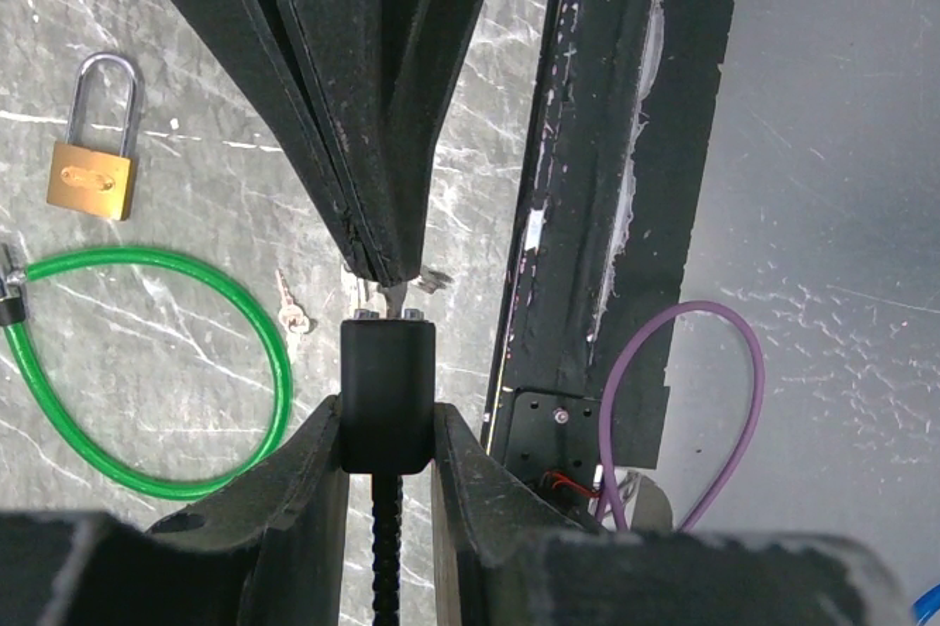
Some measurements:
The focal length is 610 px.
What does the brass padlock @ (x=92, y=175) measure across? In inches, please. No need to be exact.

2 in

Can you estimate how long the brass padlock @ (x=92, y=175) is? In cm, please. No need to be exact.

12 cm

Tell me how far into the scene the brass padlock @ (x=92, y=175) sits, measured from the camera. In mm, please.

434 mm

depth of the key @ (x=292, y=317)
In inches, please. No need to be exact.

18 in

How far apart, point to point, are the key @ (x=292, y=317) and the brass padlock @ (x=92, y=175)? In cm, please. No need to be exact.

17 cm

